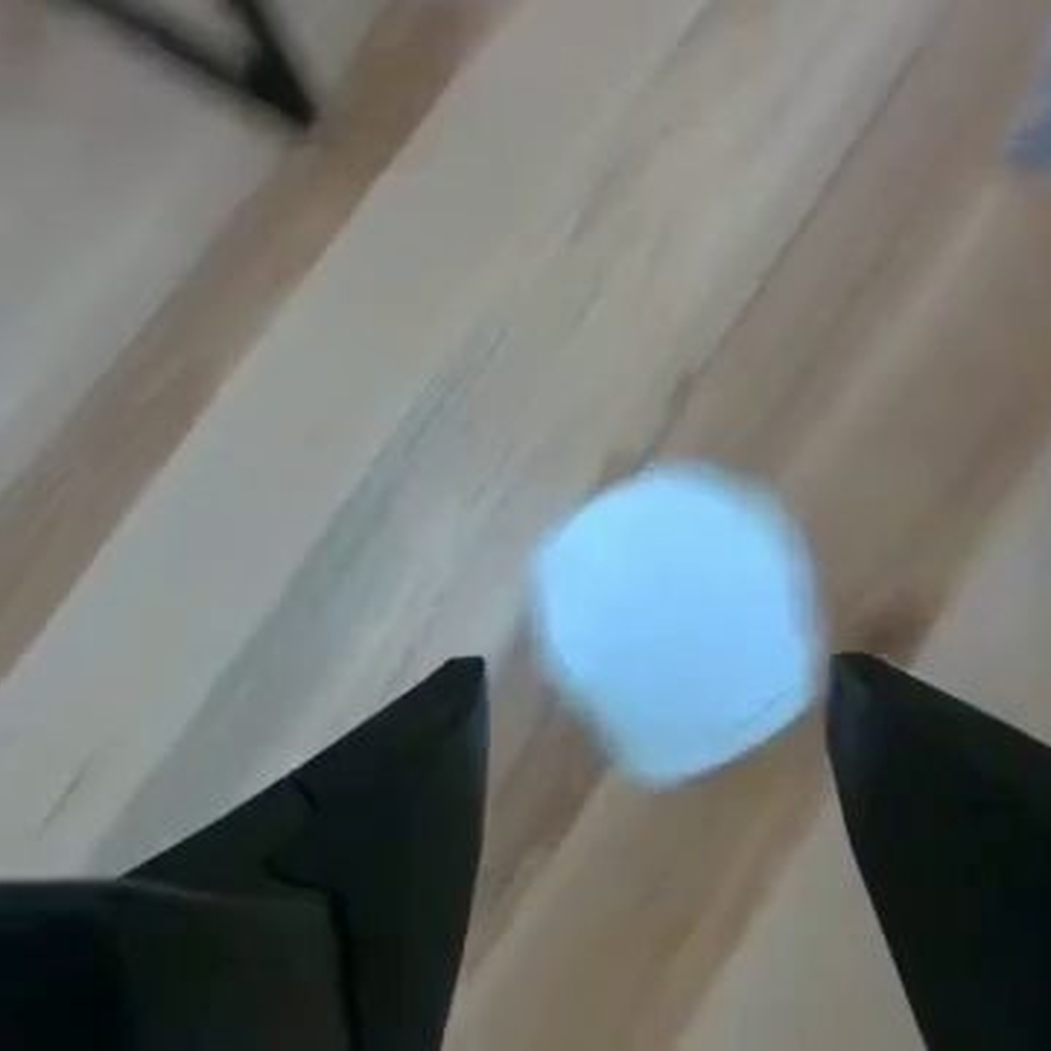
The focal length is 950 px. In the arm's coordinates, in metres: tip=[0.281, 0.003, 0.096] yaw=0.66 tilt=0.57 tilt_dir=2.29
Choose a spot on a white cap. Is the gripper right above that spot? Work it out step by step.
White cap: pixel (681, 632)
Spot straight below the gripper: (648, 709)
Gap right in the picture ~ 0.005 m
Gap up in the picture ~ 0.011 m
Picture right, in the arm's axes = (cos(yaw), sin(yaw)) = (cos(0.66), sin(0.66)) = (0.790, 0.613)
Picture up, in the arm's axes = (-sin(yaw), cos(yaw)) = (-0.613, 0.790)
Move = gap right * picture right + gap up * picture up = 0.005 * (0.790, 0.613) + 0.011 * (-0.613, 0.790) = (-0.003, 0.012) m
Goal = tip + move = (0.281, 0.003) + (-0.003, 0.012) = (0.278, 0.015) m
Length of the move = sqrt((-0.003)**2 + 0.012**2) = 0.012 m
Lined up (within 0.02 m)? 0.012 < 0.02, so yes
